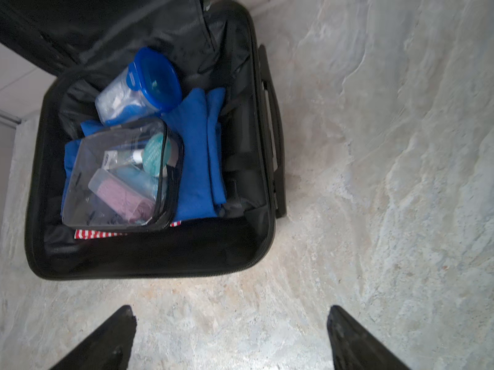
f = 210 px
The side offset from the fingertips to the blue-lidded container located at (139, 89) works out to 4.7 inches to the left.
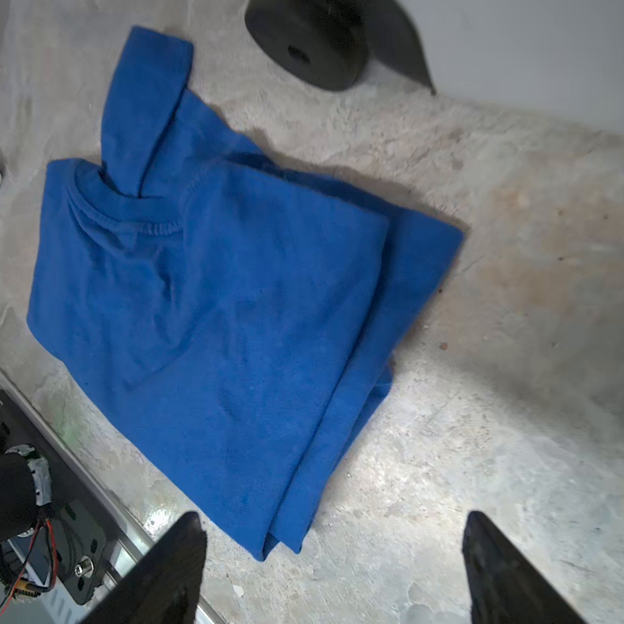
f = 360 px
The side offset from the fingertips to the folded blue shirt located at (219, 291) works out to 2.3 inches to the left.
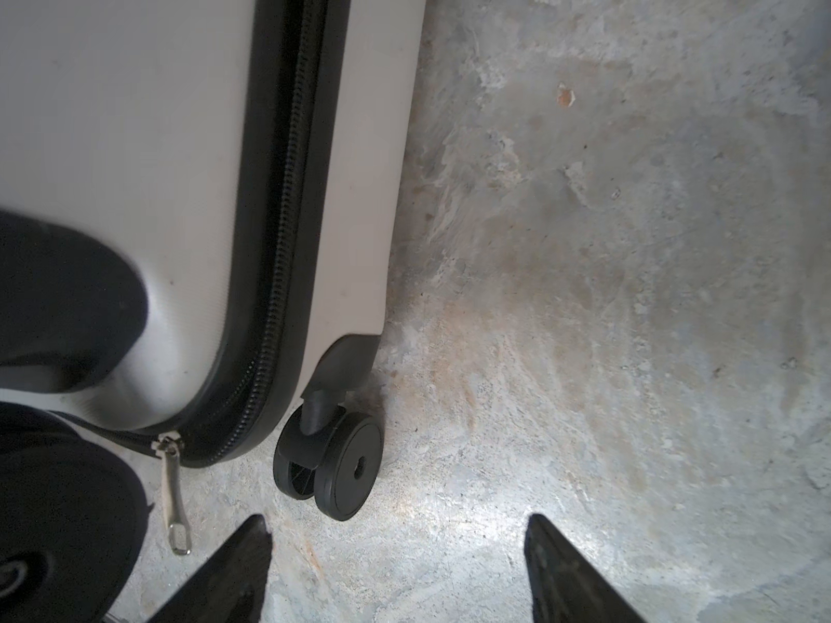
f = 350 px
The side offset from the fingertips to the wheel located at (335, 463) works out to 1.0 inches to the left.
